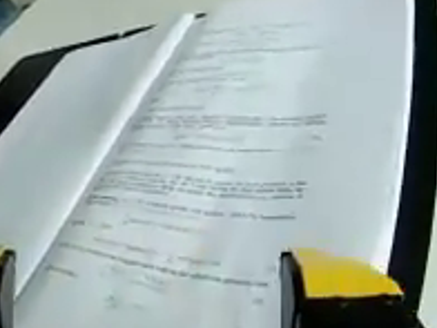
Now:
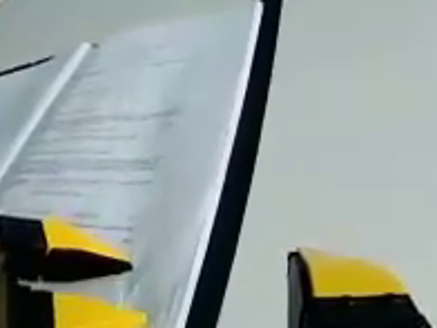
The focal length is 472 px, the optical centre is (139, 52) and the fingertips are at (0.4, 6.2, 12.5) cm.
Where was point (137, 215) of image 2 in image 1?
[284, 230]
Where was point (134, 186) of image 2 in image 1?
[276, 193]
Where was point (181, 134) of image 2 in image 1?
[332, 135]
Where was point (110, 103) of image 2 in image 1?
[227, 93]
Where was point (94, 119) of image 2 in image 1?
[209, 111]
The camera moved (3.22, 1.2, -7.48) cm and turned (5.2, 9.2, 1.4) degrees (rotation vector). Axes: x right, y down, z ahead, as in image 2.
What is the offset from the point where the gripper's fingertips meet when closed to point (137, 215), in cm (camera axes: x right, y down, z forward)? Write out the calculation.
Match in image 1: (284, 230)
Lens distortion: too large to triangulate
Depth by eye ~ 25.1 cm
Right of the camera ~ -0.1 cm
Down from the camera ~ 9.0 cm
From the fingertips = (right, down, depth) - fingertips = (-0.1, 9.0, 25.1) - (0.4, 6.2, 12.5) = (-0.5, 2.8, 12.6) cm
Is that point where the fingertips would close? no
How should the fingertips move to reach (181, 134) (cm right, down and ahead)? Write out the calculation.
Match in image 1: (332, 135)
Lens distortion: too large to triangulate
Depth by eye ~ 29.4 cm
Right of the camera = (x - centre x) * depth / focal length = (181 - 139) * 29.4 / 472 = 2.6 cm
Down from the camera = (y - centre y) * depth / focal length = (134 - 52) * 29.4 / 472 = 5.1 cm
From the fingertips = (right, down, depth) - fingertips = (2.6, 5.1, 29.4) - (0.4, 6.2, 12.5) = (2.2, -1.1, 16.9) cm
Is that point where the fingertips would close? no
